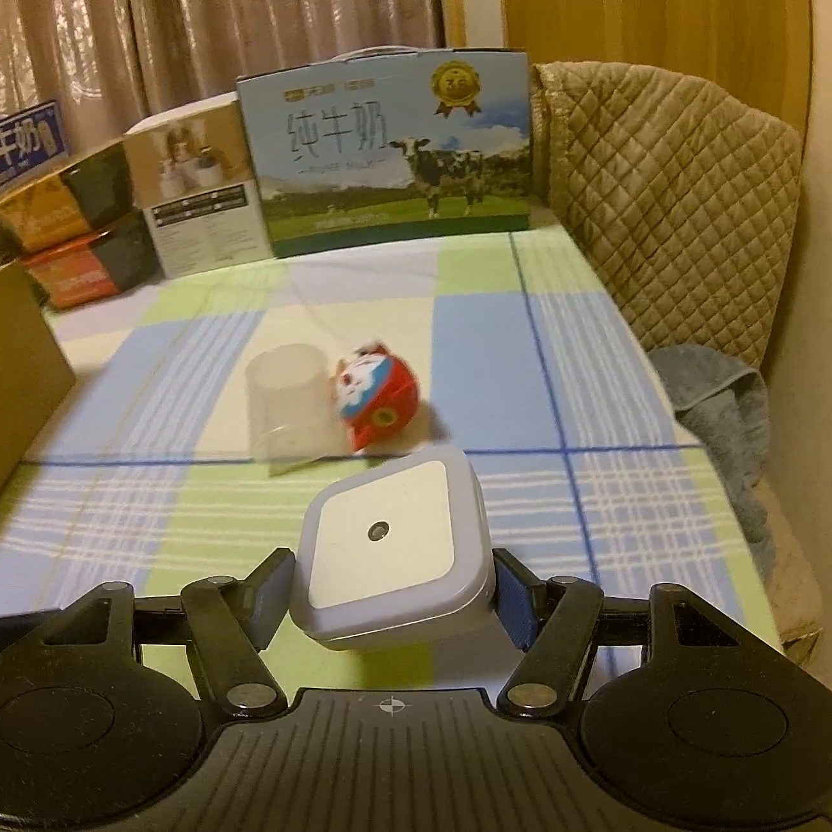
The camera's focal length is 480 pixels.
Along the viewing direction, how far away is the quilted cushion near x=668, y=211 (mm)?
roughly 493 mm

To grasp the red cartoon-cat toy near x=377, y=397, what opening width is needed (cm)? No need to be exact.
roughly 4 cm

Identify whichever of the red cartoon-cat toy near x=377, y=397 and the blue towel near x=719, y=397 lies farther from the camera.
the blue towel

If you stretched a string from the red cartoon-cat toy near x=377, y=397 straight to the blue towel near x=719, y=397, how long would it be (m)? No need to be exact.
roughly 0.56 m

